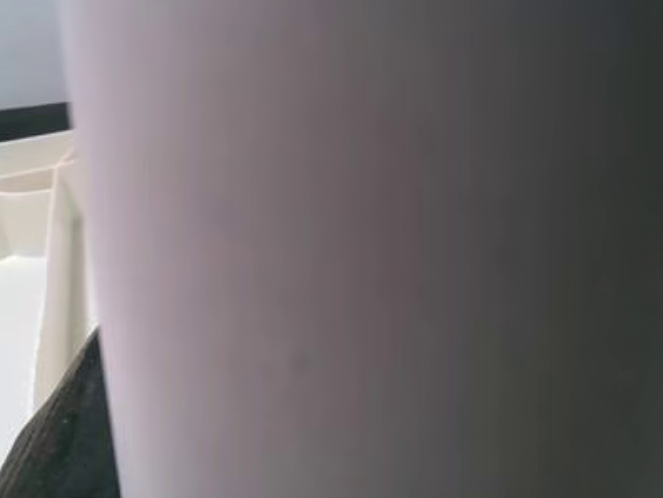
[request] Tell me how far it is between the surface at (169, 191) and the surface at (256, 418). No need to be exact.
[reply] About 2 centimetres
[request] How far away from the viewer does the surface at (495, 198) sit? No need to be exact.
[reply] About 5 centimetres
[request] For the log: distance between the surface at (197, 206) and the surface at (199, 388)? No need to be exact.
[reply] About 2 centimetres
[request] i need the depth for the surface at (236, 67)
No need to be exact.
[reply] About 5 centimetres
